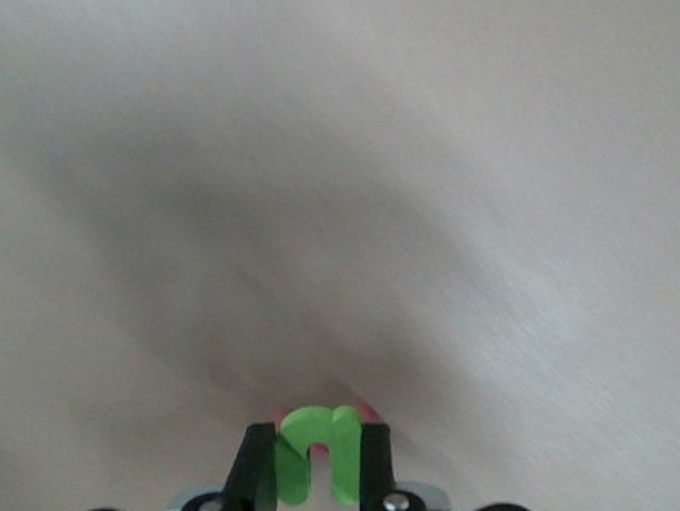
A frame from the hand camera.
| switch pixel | switch not found |
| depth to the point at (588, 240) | 180 mm |
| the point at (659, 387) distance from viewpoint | 181 mm |
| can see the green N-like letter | yep |
